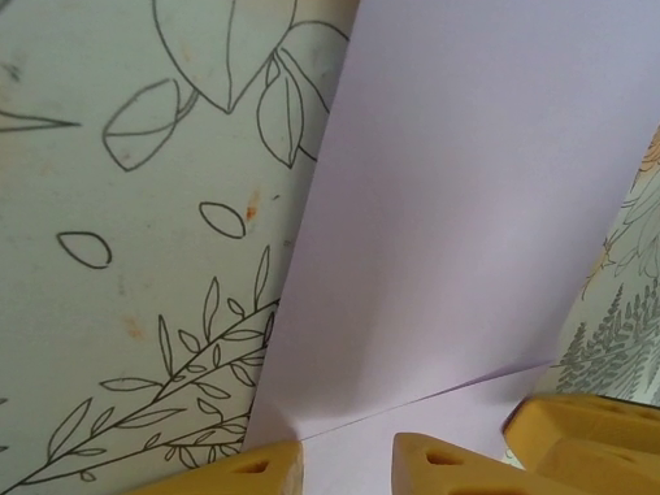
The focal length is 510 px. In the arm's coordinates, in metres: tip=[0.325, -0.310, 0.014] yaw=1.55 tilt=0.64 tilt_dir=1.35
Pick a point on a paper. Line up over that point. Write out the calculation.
Paper: at (506, 88)
Where the gripper would land: (327, 442)
Offset right in the image ≈ 0.036 m
Offset up in the image ≈ 0.061 m
Image right, in the arm's axes = (cos(yaw), sin(yaw)) = (cos(1.55), sin(1.55)) = (0.021, 1.000)
Image up, in the arm's axes = (-sin(yaw), cos(yaw)) = (-1.000, 0.021)
Move = offset right * image right + offset up * image up = 0.036 * (0.021, 1.000) + 0.061 * (-1.000, 0.021) = (-0.060, 0.037) m
Target = tip + move = (0.325, -0.310) + (-0.060, 0.037) = (0.265, -0.273) m
Length of the move = sqrt((-0.060)^2 + 0.037^2) = 0.070 m
Lined up to begin with (within 0.02 m)? 0.070 >= 0.02, so no
